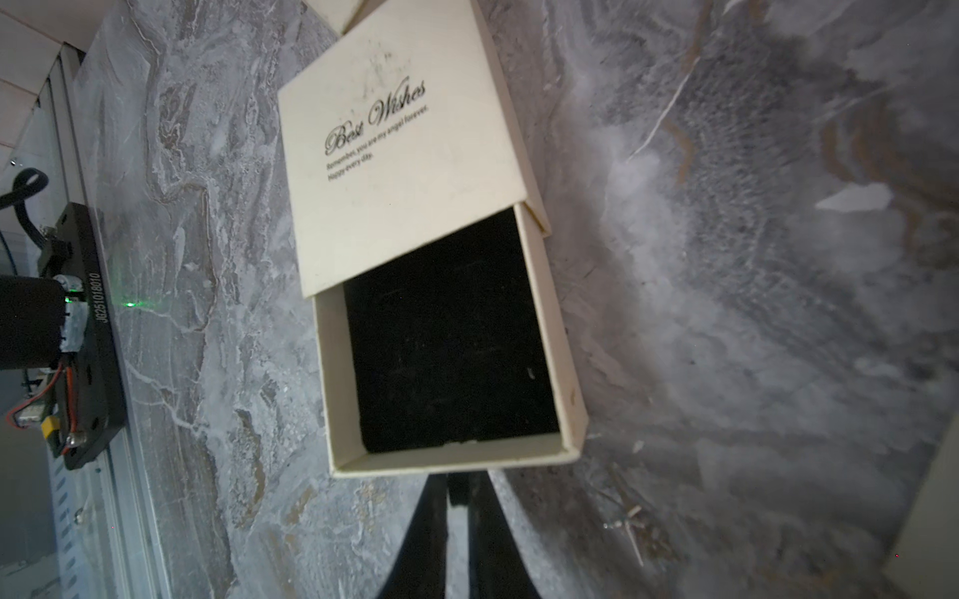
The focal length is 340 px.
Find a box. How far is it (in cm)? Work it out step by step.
Location: (451, 385)
Opposite edges: (298, 260), (547, 219)
Span in pixels = √((547 - 298)² + (260 - 219)²) = 252 px
Actual span ≈ 8.2 cm
Depth = focal length × actual span / span in pixels = 340 × 8.2 / 252 = 11.1 cm
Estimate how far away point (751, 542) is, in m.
0.084
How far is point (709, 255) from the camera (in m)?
0.094
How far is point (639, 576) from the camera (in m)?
0.093
